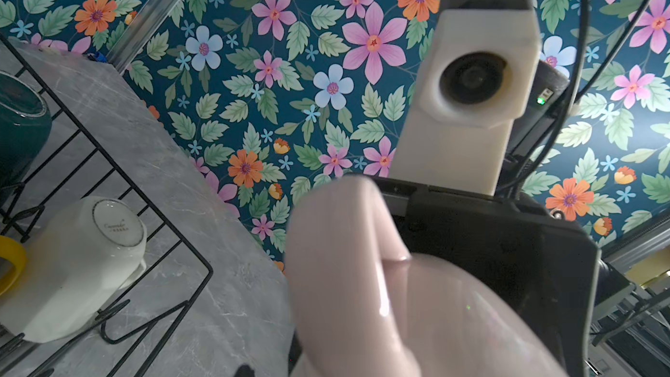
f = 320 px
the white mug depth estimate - 25 centimetres
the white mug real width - 7 centimetres
